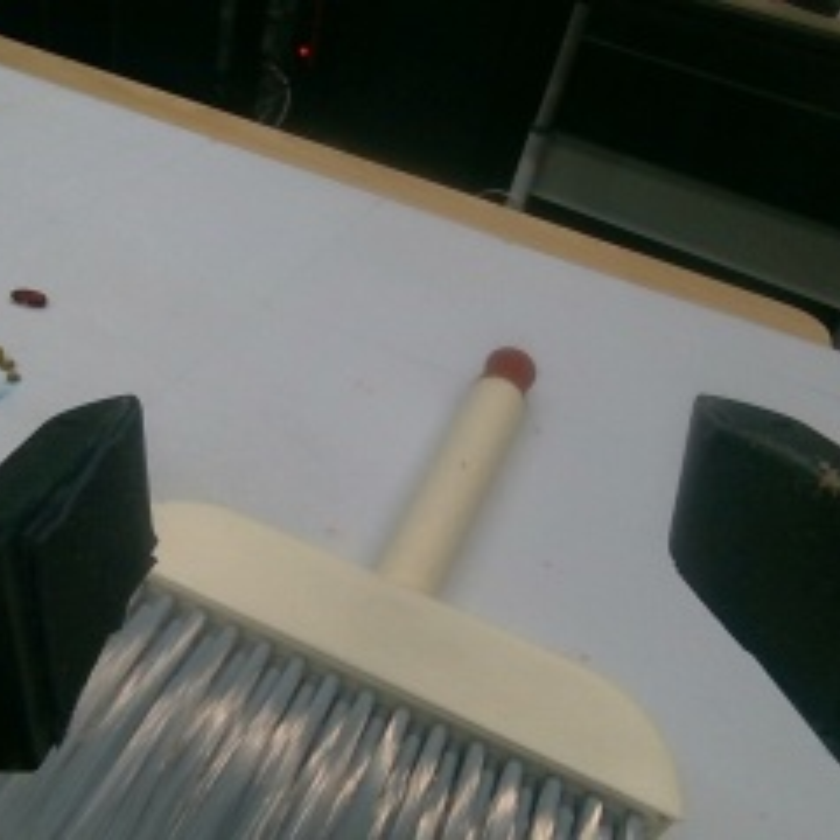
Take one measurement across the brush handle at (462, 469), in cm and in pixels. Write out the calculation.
Actual span ≈ 2.0 cm
Edges: (438, 456), (487, 482)
Span in pixels = √((487 - 438)² + (482 - 456)²) = 55 px
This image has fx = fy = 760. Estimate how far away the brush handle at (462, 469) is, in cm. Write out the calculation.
Distance from the camera = focal length · actual span / span in pixels = 760 · 2.0 / 55 = 27.6 cm
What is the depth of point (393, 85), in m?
1.833
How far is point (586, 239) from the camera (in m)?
0.519
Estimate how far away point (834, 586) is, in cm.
7.2
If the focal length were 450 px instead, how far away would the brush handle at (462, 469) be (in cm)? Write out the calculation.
Distance from the camera = focal length · actual span / span in pixels = 450 · 2.0 / 55 = 16.4 cm
